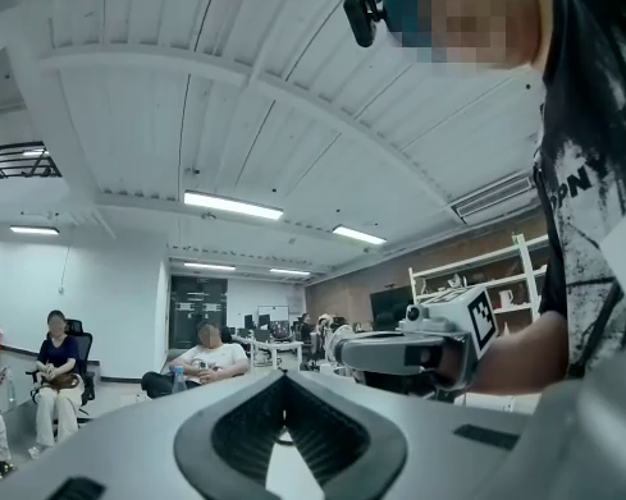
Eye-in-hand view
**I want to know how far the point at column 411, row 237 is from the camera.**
About 448 cm

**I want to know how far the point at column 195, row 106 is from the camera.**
About 135 cm

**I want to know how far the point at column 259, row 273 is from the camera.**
About 476 cm

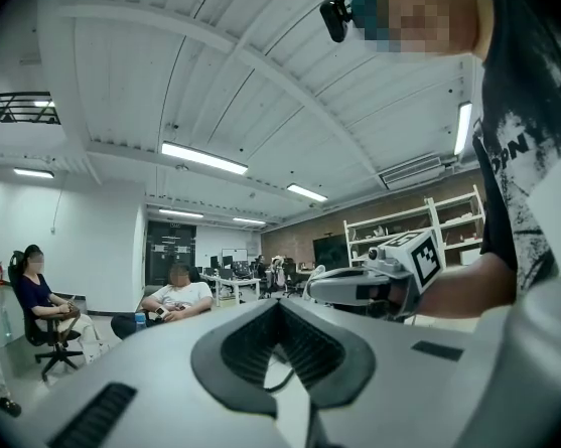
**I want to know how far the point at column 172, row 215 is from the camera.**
About 397 cm

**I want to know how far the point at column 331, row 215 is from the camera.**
About 465 cm

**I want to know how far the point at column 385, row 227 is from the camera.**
About 325 cm

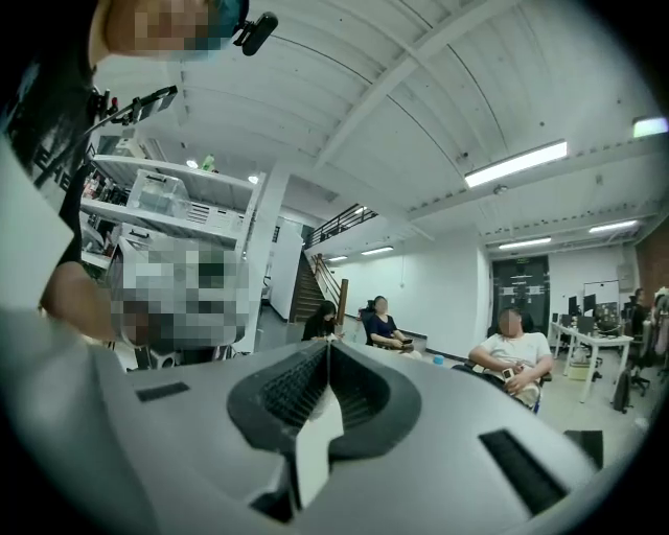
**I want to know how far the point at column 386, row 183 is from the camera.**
About 228 cm

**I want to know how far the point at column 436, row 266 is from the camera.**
About 340 cm

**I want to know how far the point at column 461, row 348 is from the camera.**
About 250 cm

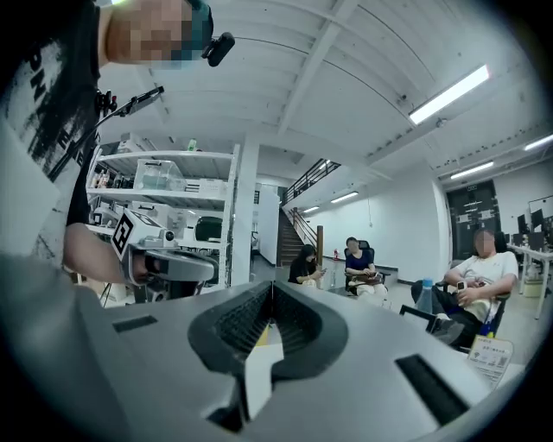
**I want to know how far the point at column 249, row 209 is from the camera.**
About 162 cm

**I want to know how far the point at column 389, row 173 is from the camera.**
About 264 cm

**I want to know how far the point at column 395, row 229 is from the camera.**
About 271 cm

